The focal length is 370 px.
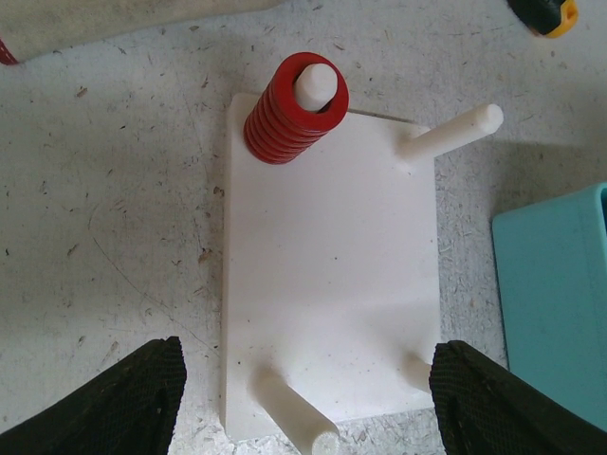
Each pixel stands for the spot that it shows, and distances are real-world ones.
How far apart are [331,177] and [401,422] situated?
144 mm

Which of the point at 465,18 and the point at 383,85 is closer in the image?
the point at 383,85

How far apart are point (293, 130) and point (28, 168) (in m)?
0.114

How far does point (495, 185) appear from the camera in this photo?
257mm

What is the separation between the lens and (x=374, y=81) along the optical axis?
226mm

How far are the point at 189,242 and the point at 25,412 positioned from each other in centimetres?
9.2

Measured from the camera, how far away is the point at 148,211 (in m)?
0.170

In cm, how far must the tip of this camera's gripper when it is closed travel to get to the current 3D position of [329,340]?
9.0

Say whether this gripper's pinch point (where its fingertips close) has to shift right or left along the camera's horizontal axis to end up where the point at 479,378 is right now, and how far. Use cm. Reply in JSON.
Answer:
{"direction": "right", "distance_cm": 3.2}

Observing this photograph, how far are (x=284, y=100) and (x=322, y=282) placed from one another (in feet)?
0.301

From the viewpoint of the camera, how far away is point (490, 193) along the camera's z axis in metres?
0.254

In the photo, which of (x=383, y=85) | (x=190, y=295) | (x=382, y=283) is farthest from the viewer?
(x=383, y=85)

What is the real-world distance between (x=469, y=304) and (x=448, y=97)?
0.455ft

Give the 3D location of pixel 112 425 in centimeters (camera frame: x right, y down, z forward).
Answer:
(-3.4, 3.3, 6.2)

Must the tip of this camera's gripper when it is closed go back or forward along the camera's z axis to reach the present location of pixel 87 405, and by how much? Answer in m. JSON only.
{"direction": "back", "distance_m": 0.037}

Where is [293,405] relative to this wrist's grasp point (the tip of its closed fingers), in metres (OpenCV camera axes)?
(-0.006, 0.029, 0.038)

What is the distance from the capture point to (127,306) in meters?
0.162

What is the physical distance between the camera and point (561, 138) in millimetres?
290

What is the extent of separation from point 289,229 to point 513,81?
219mm

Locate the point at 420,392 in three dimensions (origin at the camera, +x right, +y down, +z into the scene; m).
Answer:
(0.060, 0.087, 0.198)

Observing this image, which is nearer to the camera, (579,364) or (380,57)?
(579,364)

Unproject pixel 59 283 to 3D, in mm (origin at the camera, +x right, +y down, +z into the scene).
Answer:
(-105, 22, 153)

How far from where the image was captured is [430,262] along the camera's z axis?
0.691 ft

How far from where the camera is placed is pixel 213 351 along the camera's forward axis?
0.571 ft

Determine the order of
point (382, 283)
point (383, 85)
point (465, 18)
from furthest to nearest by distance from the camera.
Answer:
point (465, 18), point (383, 85), point (382, 283)

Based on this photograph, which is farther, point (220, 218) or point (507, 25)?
point (507, 25)

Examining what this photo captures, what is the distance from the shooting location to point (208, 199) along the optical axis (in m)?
0.181
